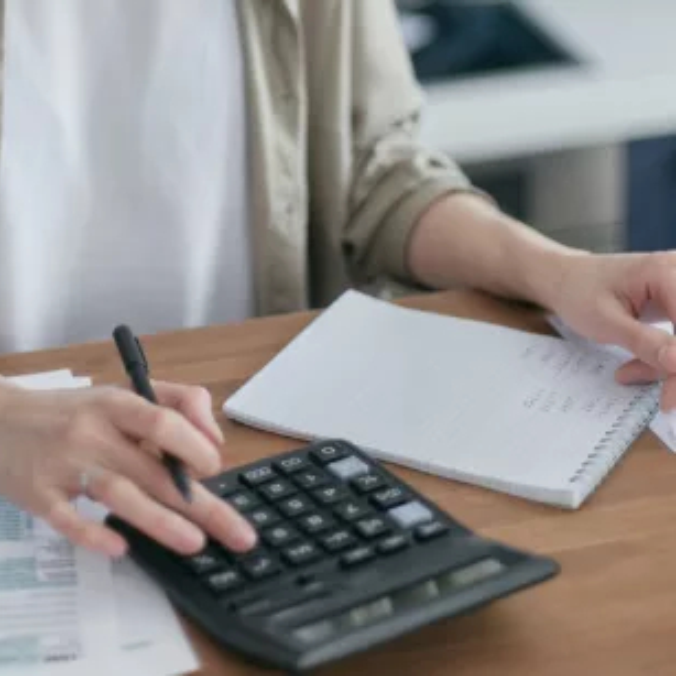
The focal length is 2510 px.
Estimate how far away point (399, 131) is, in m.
1.618
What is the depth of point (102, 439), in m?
1.193
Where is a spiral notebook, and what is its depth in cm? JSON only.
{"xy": [454, 397], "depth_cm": 133.1}
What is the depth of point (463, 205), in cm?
152.8
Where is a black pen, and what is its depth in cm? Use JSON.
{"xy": [146, 390], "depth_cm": 122.1}
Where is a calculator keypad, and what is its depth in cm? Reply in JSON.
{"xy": [313, 520], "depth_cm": 117.5}
